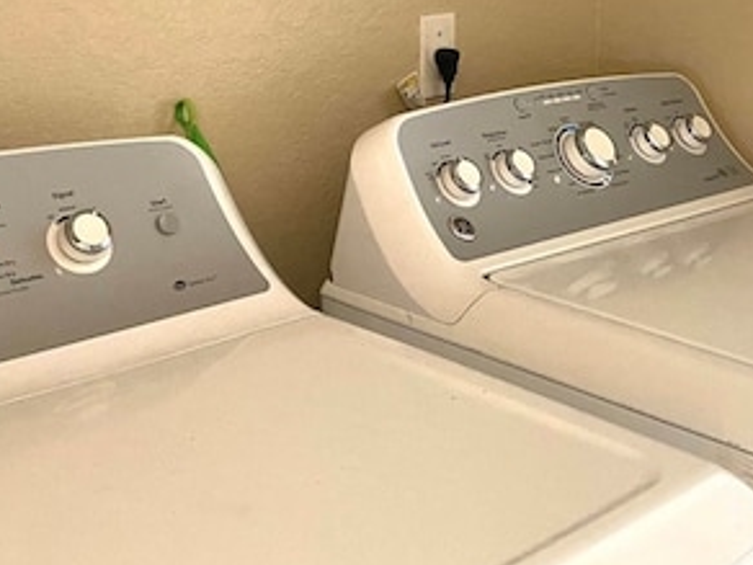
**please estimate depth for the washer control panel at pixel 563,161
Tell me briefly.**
Somewhere near 1.81 m.

